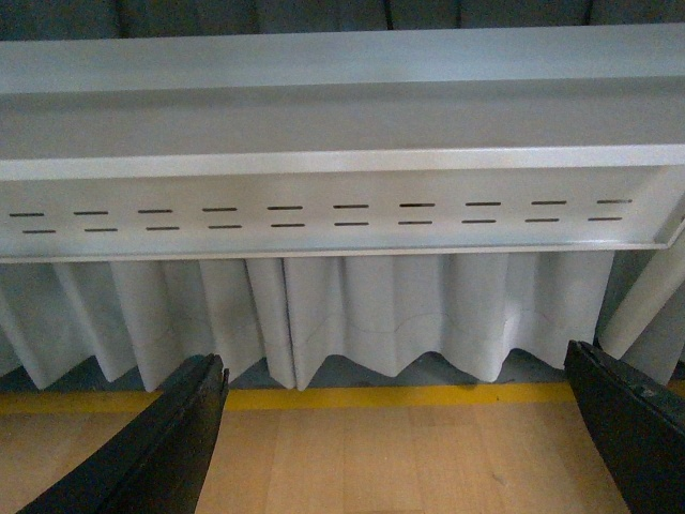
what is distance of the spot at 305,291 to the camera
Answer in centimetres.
About 67.5 centimetres from the camera.
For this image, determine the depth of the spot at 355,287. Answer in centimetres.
The camera is 69.1 centimetres from the spot at 355,287.
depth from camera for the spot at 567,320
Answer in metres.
Close to 0.736 metres.
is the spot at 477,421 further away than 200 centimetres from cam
nope
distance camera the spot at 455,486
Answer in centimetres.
The depth is 67.0 centimetres.
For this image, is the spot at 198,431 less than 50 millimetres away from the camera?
nope
